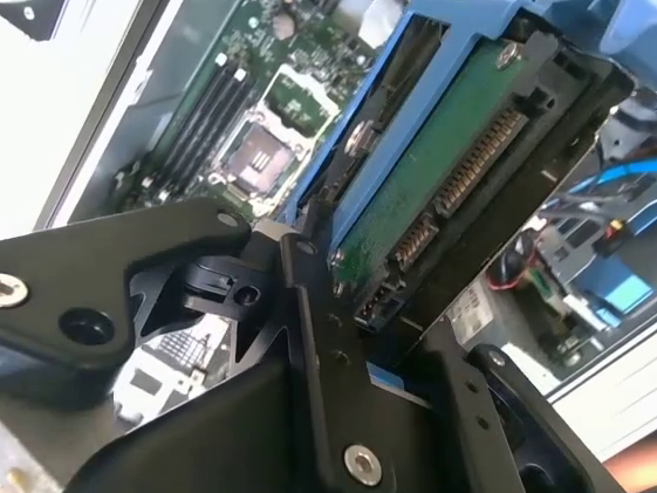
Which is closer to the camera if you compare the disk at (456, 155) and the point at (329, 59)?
The disk at (456, 155).

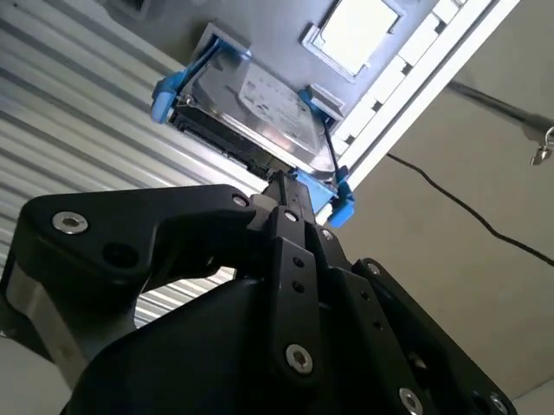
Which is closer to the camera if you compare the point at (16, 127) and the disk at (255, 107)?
The disk at (255, 107).

